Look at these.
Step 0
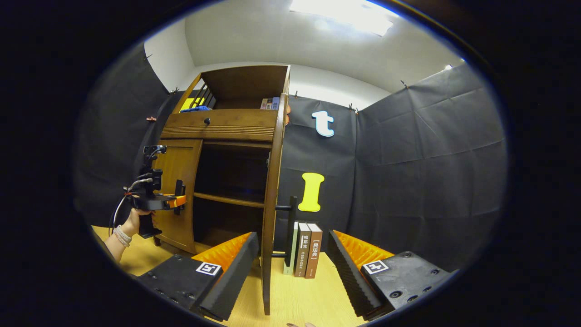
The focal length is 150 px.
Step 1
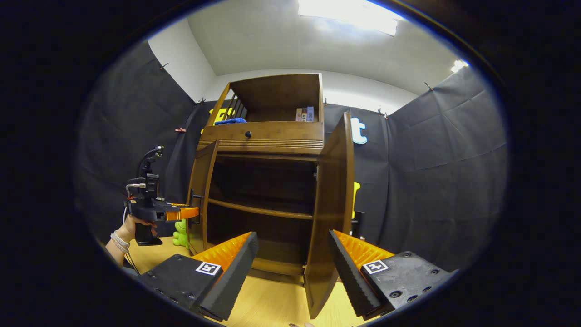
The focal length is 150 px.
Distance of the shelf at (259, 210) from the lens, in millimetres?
486 millimeters.
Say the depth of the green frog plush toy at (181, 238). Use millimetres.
536 millimeters.
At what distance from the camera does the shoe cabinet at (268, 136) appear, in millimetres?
546 millimeters.
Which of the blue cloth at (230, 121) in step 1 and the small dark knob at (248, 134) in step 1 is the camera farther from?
The blue cloth.
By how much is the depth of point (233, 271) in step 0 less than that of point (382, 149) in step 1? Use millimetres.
988 millimeters.
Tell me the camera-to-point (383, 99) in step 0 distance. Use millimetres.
897 millimeters.
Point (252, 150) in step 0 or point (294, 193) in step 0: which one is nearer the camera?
Point (252, 150) in step 0.
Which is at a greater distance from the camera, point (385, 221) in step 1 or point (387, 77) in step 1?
Point (387, 77) in step 1.
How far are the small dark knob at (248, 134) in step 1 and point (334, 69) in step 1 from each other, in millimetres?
2175 millimeters.
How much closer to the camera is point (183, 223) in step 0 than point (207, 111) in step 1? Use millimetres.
755 millimeters.
